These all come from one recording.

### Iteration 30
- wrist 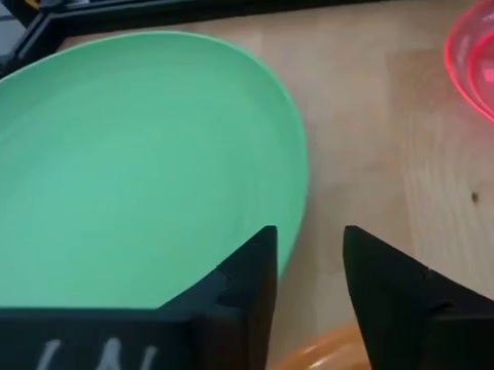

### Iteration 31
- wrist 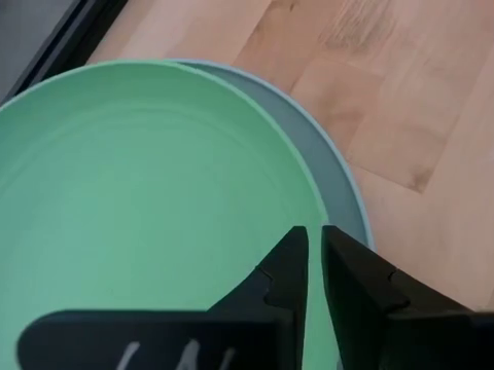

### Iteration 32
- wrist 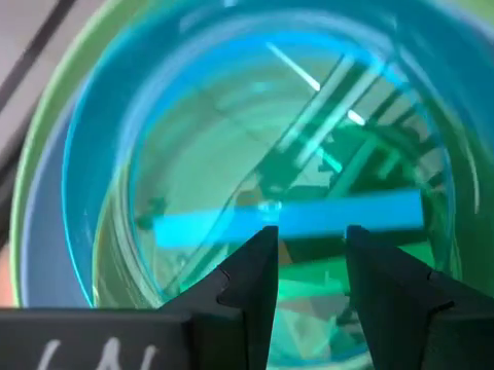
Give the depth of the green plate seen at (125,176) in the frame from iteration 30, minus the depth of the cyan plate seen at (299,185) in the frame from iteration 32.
8.9 centimetres

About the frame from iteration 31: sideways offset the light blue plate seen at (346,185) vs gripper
right by 2.2 centimetres

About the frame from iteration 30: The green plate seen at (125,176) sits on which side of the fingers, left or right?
left

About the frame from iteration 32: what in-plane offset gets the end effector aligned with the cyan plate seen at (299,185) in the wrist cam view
left by 0.3 centimetres, up by 1.4 centimetres

